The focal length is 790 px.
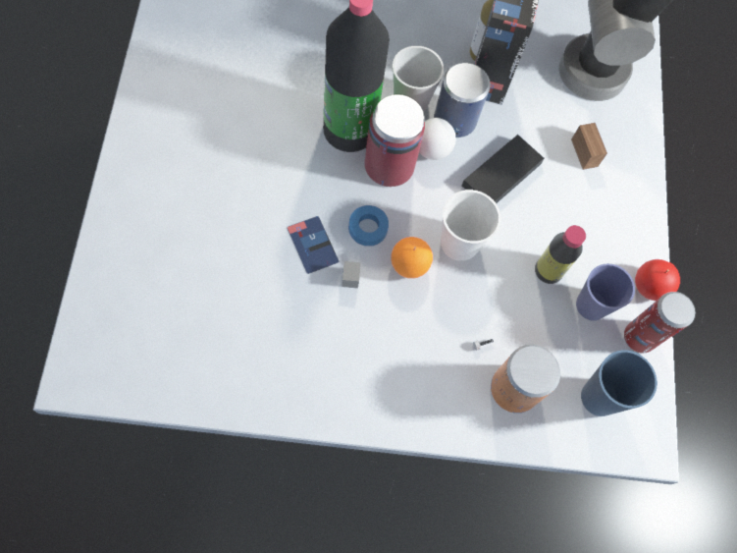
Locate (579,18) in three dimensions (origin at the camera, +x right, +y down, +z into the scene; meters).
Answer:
(0.383, -0.468, 1.428)

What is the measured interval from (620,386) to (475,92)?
49.5cm

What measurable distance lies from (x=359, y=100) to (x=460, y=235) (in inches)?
10.43

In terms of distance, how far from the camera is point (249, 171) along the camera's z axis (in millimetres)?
1265

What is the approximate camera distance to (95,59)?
2201mm

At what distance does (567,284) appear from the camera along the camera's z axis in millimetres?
1231

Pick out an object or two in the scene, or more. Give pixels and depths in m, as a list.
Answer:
- ball (437, 139): 1.240 m
- box (505, 37): 1.195 m
- cup (417, 74): 1.309 m

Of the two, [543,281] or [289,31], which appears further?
[289,31]

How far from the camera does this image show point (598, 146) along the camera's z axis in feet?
4.190

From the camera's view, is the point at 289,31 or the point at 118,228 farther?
the point at 289,31

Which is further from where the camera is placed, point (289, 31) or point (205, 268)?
point (289, 31)

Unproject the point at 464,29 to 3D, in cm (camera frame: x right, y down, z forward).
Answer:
(17.1, -43.7, 140.0)

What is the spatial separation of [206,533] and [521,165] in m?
1.085

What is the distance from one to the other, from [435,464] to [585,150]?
884mm

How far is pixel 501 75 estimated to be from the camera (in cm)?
127.5

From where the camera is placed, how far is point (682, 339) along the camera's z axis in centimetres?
201.6

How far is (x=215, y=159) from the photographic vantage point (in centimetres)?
126.8

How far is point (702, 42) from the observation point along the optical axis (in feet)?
7.802
